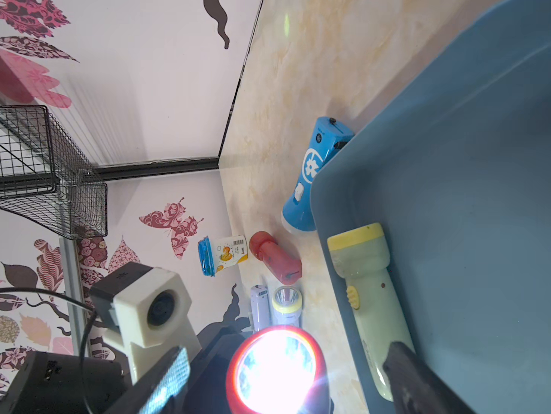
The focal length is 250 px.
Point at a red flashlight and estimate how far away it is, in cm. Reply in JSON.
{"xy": [277, 381], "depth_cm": 10.9}
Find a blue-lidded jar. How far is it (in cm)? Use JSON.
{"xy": [225, 252], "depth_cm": 63.7}
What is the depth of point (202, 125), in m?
0.69
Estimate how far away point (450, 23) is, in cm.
14.5
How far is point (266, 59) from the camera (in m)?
0.39
